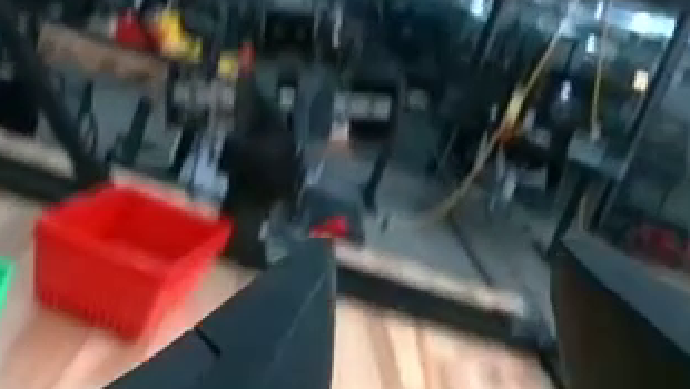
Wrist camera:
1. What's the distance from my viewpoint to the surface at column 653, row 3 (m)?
approx. 4.178 m
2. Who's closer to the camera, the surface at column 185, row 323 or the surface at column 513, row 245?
the surface at column 185, row 323
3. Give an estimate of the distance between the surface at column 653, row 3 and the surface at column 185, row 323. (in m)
approx. 4.260 m
